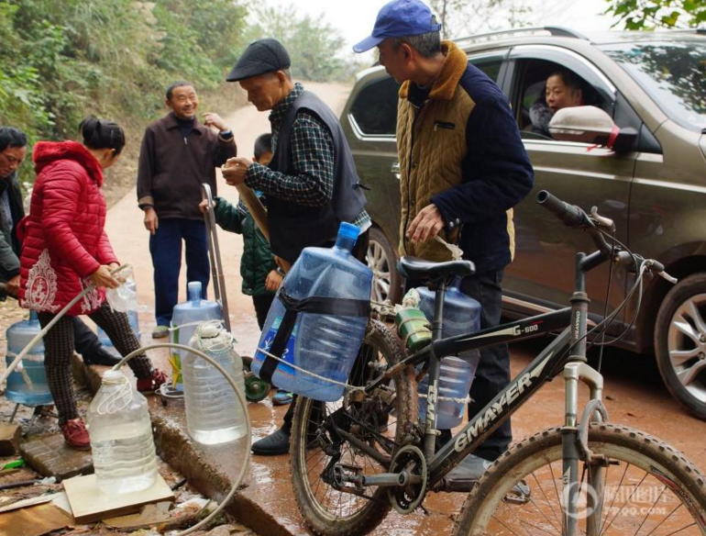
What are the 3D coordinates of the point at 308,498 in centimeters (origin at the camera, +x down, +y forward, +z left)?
(95, 306, 18)

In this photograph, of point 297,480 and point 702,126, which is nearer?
point 297,480

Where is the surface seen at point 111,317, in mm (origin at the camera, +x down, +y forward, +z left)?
(283, 4320, 1396)

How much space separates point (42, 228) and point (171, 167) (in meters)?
1.96

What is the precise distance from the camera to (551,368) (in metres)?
2.27

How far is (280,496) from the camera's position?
3.28 m

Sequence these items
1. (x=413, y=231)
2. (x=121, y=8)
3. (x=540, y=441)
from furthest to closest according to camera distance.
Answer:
1. (x=121, y=8)
2. (x=413, y=231)
3. (x=540, y=441)

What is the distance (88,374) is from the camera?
5.19 meters

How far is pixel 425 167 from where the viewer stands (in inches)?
121

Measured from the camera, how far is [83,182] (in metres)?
3.89

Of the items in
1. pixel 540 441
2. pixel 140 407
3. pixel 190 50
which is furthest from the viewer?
pixel 190 50

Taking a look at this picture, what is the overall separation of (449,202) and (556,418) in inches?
74.3

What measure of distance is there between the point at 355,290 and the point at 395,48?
948 mm

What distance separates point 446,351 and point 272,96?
151 cm

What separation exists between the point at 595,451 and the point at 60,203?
112 inches

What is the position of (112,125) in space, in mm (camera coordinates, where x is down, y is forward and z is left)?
(-775, 4066, 1309)

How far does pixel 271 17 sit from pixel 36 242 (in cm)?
3048

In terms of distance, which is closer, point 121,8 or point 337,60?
point 121,8

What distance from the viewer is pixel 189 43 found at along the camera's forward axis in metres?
20.6

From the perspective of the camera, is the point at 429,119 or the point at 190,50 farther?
the point at 190,50

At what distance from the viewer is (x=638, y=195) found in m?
4.22

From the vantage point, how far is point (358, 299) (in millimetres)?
2904

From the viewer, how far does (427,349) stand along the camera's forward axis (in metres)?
2.67
